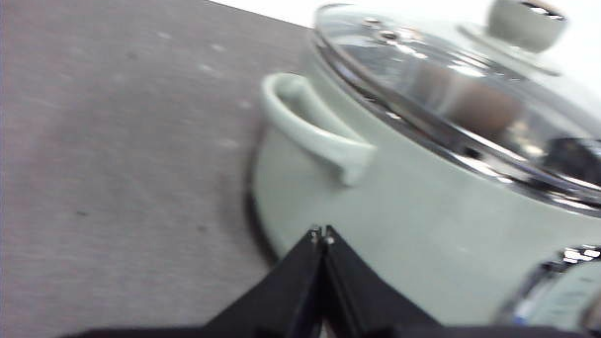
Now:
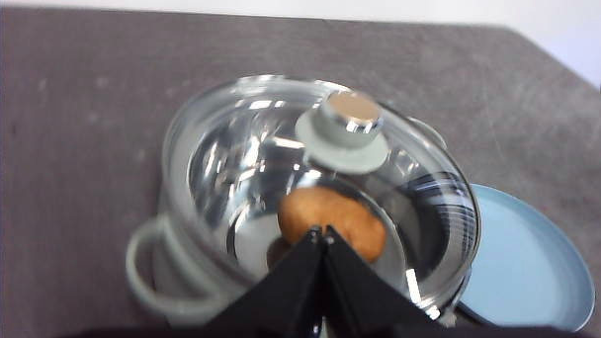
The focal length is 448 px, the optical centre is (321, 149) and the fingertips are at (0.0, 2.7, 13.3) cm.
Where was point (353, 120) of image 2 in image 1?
[538, 5]
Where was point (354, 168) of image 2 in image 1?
[528, 60]
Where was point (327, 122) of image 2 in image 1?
[506, 6]
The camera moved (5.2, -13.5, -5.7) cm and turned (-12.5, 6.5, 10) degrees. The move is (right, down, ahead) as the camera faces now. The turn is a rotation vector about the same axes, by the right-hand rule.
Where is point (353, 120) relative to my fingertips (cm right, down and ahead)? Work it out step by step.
In image 1: (538, 5)
Lens distortion: small
With the camera's turn undone = (538, 5) rotated by (12.5, -6.5, -10) degrees = (460, -138)
Disparity in y = -138 − 120 = -258 px
Pixels from centre = -138 − 149 = -287 px
Depth = (focal length × move down − pixels from centre × move ahead) ÷ disparity = (448 × (-13.5) − (-287) × (-5.7)) ÷ (-258) = (-6048 − 1635.9) ÷ (-258) = -7683.9 ÷ (-258) = 29.8 cm
Right of the camera = (x − centre x) × depth ÷ focal length = (353 − 321) × 29.8 ÷ 448 = 2.1 cm
Down from the camera = (y − centre y) × depth ÷ focal length = (120 − 149) × 29.8 ÷ 448 = -1.9 cm
Offset = (right, down, depth) − fingertips = (2.1, -1.9, 29.8) − (0.0, 2.7, 13.3) = (2.1, -4.6, 16.5) cm
Between the fingers? no
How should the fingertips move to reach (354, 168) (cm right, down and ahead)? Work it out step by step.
In image 1: (528, 60)
Lens distortion: small
With the camera's turn undone = (528, 60) rotated by (12.5, -6.5, -10) degrees = (455, -74)
Disparity in y = -74 − 168 = -242 px
Pixels from centre = -74 − 149 = -223 px
Depth = (focal length × move down − pixels from centre × move ahead) ÷ disparity = (448 × (-13.5) − (-223) × (-5.7)) ÷ (-242) = (-6048 − 1271.1) ÷ (-242) = -7319.1 ÷ (-242) = 30.2 cm
Right of the camera = (x − centre x) × depth ÷ focal length = (354 − 321) × 30.2 ÷ 448 = 2.2 cm
Down from the camera = (y − centre y) × depth ÷ focal length = (168 − 149) × 30.2 ÷ 448 = 1.3 cm
Offset = (right, down, depth) − fingertips = (2.2, 1.3, 30.2) − (0.0, 2.7, 13.3) = (2.2, -1.4, 16.9) cm
Between the fingers? no
